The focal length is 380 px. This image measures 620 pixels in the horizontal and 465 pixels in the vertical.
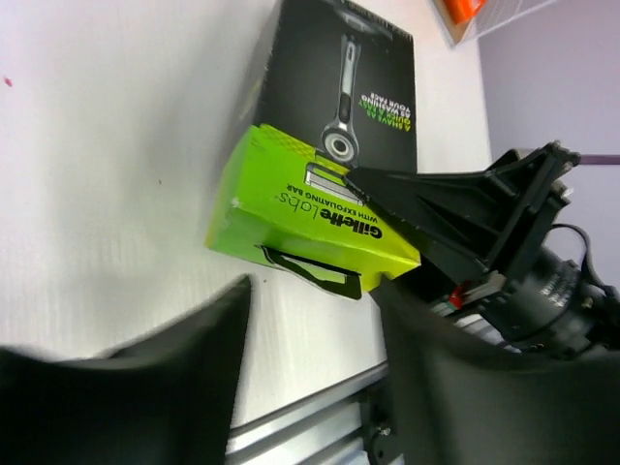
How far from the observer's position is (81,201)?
0.20 metres

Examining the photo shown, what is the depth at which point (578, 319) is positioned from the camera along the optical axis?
205mm

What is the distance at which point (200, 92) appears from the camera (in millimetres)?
247

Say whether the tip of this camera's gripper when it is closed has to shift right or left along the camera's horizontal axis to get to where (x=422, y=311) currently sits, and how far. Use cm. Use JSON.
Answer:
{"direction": "right", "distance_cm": 3.1}

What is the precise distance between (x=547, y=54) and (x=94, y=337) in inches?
26.07

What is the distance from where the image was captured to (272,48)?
0.636ft

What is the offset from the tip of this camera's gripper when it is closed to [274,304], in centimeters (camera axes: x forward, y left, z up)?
(12.4, 2.8, -3.2)

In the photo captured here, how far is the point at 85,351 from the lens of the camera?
0.627 feet

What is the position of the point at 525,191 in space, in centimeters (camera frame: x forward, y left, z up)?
(19.3, -10.8, 2.2)

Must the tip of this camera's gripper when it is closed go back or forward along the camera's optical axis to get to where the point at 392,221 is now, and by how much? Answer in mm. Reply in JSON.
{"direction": "forward", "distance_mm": 34}

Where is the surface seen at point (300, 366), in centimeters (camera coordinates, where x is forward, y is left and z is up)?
(28.4, 1.1, -9.9)

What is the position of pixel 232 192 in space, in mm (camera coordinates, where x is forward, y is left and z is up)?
(162, 35, 18)

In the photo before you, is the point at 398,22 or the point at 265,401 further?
the point at 398,22

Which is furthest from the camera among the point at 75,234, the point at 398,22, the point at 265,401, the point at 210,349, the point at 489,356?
the point at 398,22

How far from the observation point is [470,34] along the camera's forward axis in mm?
484

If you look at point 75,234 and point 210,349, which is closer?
point 210,349

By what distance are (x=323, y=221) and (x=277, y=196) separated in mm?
24

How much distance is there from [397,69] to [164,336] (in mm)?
213

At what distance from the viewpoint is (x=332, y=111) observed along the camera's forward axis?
0.20m

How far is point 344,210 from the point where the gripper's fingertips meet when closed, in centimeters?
4.6

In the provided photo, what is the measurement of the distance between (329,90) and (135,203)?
0.13m

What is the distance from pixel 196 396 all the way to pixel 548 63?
663 mm

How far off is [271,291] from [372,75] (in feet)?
0.52

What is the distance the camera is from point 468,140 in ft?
1.68

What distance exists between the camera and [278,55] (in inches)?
7.62

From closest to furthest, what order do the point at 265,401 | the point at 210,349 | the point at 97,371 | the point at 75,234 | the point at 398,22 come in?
the point at 97,371 < the point at 210,349 < the point at 75,234 < the point at 265,401 < the point at 398,22
